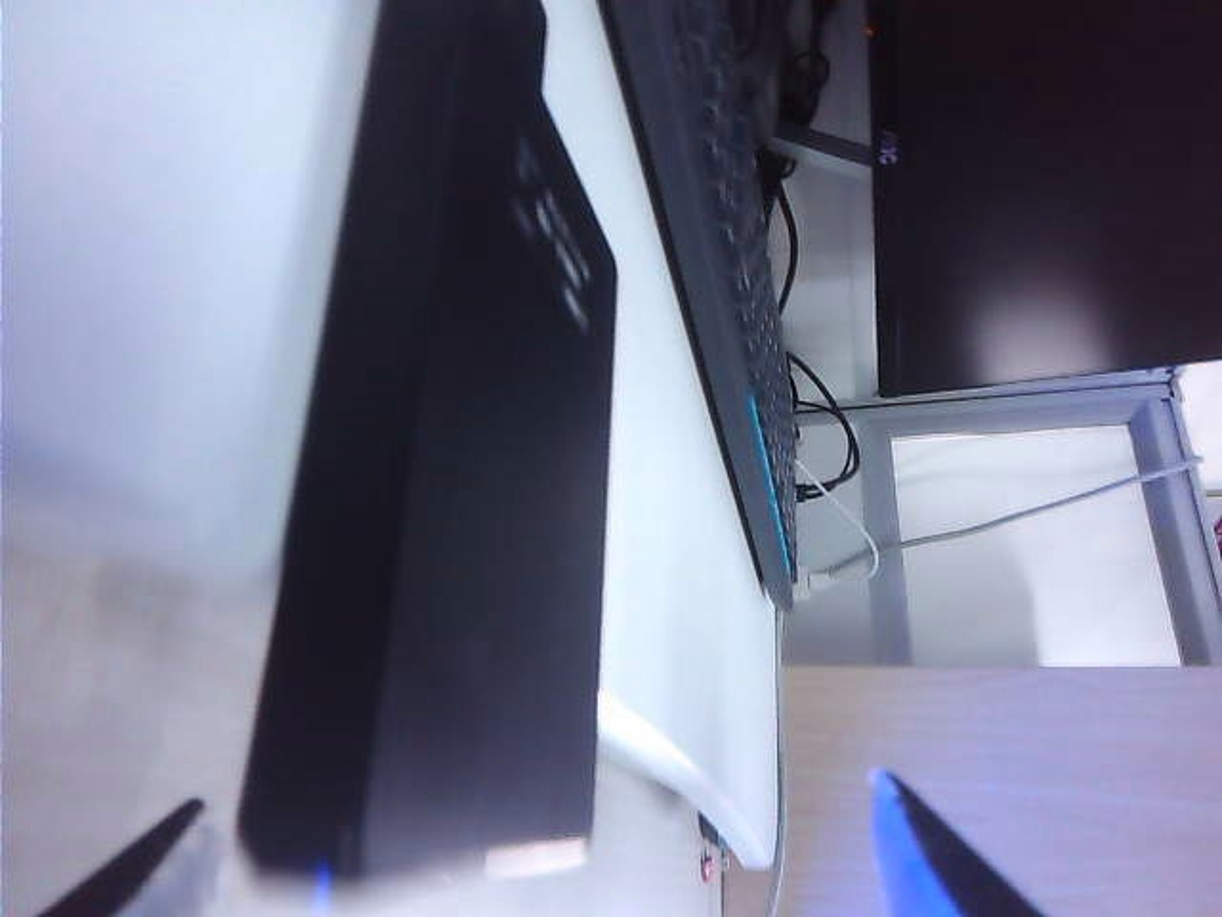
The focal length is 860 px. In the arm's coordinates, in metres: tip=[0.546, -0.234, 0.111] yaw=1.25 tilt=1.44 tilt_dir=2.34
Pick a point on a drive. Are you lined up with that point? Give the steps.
Drive: at (449, 499)
Where the gripper would land if lowered straight down: (444, 811)
Gap right in the image: about -0.013 m
Gap up in the image: about 0.034 m
Image right, in the arm's axes = (cos(yaw), sin(yaw)) = (cos(1.25), sin(1.25)) = (0.315, 0.949)
Image up, in the arm's axes = (-sin(yaw), cos(yaw)) = (-0.949, 0.315)
Move = gap right * image right + gap up * image up = -0.013 * (0.315, 0.949) + 0.034 * (-0.949, 0.315) = (-0.036, -0.002) m
Target = tip + move = (0.546, -0.234) + (-0.036, -0.002) = (0.510, -0.236) m
Length of the move = sqrt((-0.036)^2 + (-0.002)^2) = 0.036 m
Lined up (within 0.02 m)? 0.036 >= 0.02, so no
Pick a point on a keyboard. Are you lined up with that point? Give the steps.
Keyboard: at (728, 268)
Where the gripper would land if lowered straight down: (444, 811)
Gap right in the image: about 0.146 m
Gap up in the image: about 0.226 m
Image right, in the arm's axes = (cos(yaw), sin(yaw)) = (cos(1.25), sin(1.25)) = (0.315, 0.949)
Image up, in the arm's axes = (-sin(yaw), cos(yaw)) = (-0.949, 0.315)
Move = gap right * image right + gap up * image up = 0.146 * (0.315, 0.949) + 0.226 * (-0.949, 0.315) = (-0.168, 0.210) m
Target = tip + move = (0.546, -0.234) + (-0.168, 0.210) = (0.378, -0.024) m
Length of the move = sqrt((-0.168)^2 + 0.210^2) = 0.269 m
Lined up (within 0.02 m)? 0.269 >= 0.02, so no
